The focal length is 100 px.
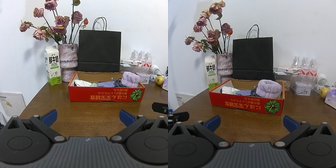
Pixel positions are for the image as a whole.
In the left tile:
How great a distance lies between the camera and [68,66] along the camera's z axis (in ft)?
1.851

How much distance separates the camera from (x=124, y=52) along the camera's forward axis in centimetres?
64.3

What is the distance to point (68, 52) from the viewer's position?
537mm

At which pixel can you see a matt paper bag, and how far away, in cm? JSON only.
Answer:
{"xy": [100, 51], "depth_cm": 54.4}

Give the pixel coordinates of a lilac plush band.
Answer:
[130, 79]

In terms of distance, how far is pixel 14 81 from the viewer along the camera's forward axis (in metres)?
0.749

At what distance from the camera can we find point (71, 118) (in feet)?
1.013

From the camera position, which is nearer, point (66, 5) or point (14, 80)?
point (66, 5)

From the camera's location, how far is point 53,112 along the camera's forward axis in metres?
0.122

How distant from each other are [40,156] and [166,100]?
558mm

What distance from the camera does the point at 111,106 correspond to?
36.5 centimetres

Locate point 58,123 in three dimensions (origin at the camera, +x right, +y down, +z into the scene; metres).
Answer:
(-0.084, 0.124, 0.287)

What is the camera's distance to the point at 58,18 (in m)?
0.384

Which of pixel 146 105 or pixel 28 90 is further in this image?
pixel 28 90

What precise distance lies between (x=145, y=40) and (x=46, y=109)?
31.71 inches

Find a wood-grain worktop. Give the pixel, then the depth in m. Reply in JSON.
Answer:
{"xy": [89, 116], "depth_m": 0.317}

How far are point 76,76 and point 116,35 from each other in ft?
1.096

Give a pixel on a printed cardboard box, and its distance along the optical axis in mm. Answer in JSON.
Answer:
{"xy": [106, 95], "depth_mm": 379}

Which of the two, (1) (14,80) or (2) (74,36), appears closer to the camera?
(2) (74,36)

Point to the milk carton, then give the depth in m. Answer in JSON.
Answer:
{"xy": [53, 65], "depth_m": 0.533}

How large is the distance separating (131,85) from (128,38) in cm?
43.6

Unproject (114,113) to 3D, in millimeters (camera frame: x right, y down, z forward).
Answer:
(108, 106, 324)
